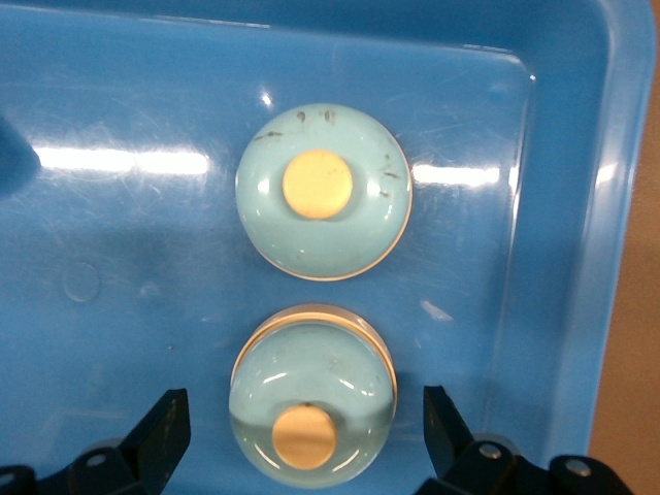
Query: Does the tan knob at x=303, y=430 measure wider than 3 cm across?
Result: no
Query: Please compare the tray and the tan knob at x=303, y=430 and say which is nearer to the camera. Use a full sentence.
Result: Comparing how far the tray and the tan knob at x=303, y=430 are from the camera, the nearer is the tan knob.
